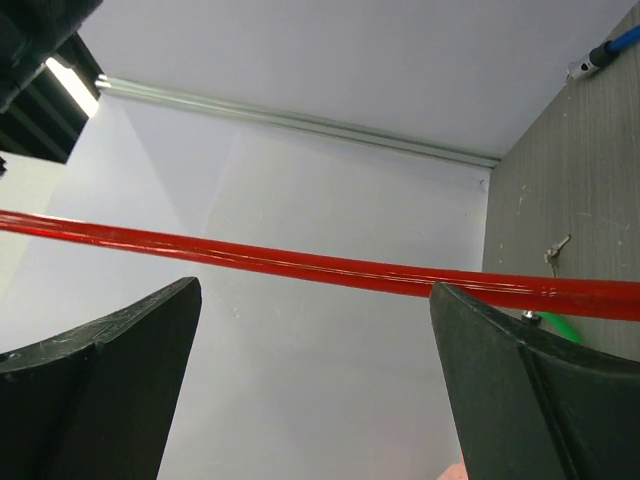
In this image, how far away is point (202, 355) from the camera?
0.75 meters

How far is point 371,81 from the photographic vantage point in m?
0.76

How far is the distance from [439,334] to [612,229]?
390 millimetres

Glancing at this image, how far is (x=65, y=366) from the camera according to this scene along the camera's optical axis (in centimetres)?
7.0

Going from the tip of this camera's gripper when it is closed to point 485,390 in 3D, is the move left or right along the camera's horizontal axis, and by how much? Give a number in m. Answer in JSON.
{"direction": "right", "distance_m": 0.045}

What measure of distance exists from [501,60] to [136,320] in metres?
0.71

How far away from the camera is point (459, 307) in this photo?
0.12m

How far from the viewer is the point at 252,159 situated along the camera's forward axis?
0.90 m

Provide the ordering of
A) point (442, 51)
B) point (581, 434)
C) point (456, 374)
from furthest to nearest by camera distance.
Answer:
1. point (442, 51)
2. point (456, 374)
3. point (581, 434)

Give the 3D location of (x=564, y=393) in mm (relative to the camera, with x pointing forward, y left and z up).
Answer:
(69, -43, -27)

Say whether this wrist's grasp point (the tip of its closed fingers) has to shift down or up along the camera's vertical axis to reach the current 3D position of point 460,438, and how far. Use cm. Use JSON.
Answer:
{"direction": "down", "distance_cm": 4.3}

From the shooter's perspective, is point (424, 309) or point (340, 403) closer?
point (340, 403)

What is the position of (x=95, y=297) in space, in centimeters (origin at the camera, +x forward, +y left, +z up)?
(79.1, 45.7, -11.3)

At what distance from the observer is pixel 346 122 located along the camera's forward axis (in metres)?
0.89

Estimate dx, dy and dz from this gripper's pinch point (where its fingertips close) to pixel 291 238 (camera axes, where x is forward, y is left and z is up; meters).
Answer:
(0.684, 0.059, 0.024)

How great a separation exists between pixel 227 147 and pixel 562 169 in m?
0.68

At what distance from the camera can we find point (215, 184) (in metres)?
0.88

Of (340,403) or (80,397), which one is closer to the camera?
(80,397)

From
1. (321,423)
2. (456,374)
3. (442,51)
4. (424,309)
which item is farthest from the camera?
(424,309)

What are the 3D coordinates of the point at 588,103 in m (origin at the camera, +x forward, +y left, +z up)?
(0.514, -0.356, 0.183)

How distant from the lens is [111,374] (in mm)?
85

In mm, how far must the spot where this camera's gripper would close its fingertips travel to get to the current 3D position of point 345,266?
28

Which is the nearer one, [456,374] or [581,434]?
[581,434]

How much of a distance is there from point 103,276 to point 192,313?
0.78 metres

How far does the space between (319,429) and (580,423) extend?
0.71 meters

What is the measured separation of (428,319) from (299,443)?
335 mm

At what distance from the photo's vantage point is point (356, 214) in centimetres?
85.3
